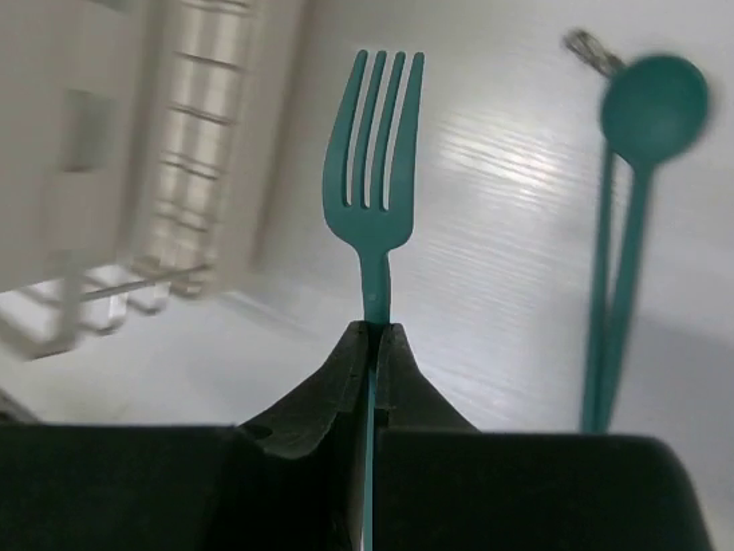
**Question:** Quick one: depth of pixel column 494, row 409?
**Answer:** about 10.8 inches

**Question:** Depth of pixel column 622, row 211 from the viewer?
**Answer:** about 9.1 inches

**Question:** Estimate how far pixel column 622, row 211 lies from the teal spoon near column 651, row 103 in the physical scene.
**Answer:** about 1.9 inches

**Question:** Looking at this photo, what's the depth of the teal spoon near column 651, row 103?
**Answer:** about 8.3 inches

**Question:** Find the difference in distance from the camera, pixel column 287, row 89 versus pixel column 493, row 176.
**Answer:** about 2.3 inches

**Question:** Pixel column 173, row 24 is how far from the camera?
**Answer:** about 8.9 inches

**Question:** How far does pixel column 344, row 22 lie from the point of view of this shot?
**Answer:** about 11.6 inches

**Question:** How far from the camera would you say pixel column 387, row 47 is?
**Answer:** about 11.1 inches

